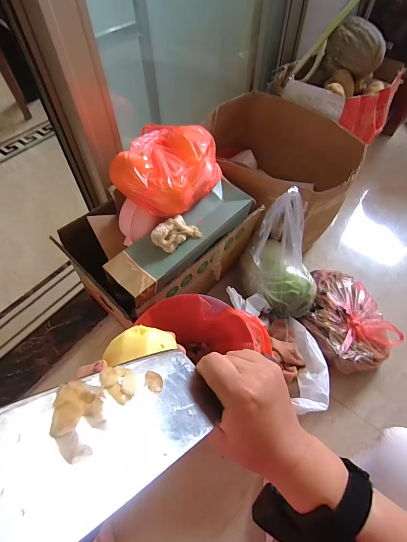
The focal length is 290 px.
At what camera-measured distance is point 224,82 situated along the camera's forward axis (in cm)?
103.3

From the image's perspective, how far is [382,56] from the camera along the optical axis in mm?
990

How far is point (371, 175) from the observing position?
142.7cm

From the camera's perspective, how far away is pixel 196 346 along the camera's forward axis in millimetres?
791

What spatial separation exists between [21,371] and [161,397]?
720 millimetres

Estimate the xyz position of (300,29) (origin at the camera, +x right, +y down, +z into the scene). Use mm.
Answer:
(387, -962, 1168)

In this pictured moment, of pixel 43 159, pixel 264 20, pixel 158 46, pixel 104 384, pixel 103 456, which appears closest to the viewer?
pixel 103 456

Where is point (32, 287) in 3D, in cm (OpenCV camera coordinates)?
(-54.3, 5.1, 93.2)

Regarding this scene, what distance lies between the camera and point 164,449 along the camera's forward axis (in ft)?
0.67

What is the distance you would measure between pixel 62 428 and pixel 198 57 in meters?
1.06

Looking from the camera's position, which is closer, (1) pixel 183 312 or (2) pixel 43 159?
(1) pixel 183 312

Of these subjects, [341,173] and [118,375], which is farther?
[341,173]

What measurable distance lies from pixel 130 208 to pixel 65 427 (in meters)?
0.49

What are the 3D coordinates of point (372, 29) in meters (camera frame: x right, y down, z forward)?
(0.568, -0.812, 0.987)

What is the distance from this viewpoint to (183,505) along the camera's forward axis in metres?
0.63

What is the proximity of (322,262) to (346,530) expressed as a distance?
887 millimetres

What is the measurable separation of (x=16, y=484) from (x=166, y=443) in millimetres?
92

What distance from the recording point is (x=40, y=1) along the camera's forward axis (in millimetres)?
483

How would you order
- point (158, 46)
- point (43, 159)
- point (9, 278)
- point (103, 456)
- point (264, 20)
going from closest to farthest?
point (103, 456), point (158, 46), point (9, 278), point (264, 20), point (43, 159)

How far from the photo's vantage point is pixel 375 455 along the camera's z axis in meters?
0.33

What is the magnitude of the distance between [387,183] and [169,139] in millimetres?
1178

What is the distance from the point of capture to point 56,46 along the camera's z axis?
20.92 inches

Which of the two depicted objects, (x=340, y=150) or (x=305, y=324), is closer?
(x=305, y=324)
